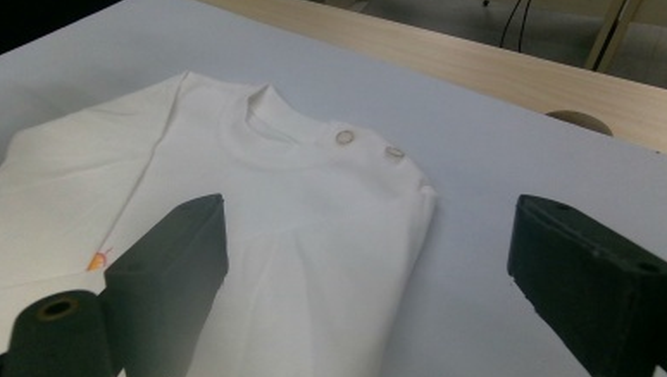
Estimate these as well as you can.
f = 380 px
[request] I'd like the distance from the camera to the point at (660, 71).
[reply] 123.2 cm.
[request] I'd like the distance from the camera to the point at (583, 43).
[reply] 142.2 cm.
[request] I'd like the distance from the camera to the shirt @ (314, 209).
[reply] 21.7 cm.
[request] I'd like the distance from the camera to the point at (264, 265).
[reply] 19.6 cm.
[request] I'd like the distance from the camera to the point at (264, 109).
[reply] 28.4 cm.
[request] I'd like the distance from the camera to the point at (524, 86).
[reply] 30.9 cm.
